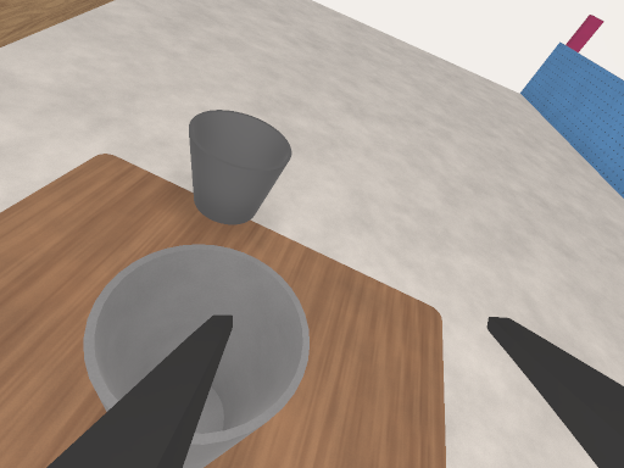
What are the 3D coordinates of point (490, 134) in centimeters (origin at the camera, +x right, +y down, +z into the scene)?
(42.9, -23.9, 84.6)

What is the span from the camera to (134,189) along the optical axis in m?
0.323

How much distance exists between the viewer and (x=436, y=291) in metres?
0.378

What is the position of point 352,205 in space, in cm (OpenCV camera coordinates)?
(5.0, -3.5, 43.4)

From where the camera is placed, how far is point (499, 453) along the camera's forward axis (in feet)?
0.892

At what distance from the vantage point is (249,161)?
35.7 cm

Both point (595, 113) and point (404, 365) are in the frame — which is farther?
point (595, 113)

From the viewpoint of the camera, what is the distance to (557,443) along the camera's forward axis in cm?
29.8

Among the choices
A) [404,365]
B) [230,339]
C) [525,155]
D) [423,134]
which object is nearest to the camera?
[230,339]

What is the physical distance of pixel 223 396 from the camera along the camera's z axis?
0.218 meters

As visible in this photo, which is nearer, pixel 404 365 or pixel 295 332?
pixel 295 332

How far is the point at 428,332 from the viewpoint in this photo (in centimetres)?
32.9

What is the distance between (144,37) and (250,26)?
29.3cm

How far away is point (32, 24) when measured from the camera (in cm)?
71.1

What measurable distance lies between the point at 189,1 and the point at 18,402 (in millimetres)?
804

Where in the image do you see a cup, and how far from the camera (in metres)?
[178, 306], 0.177 metres

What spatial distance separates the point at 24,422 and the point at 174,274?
12.1cm

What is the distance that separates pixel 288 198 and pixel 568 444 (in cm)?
34.5
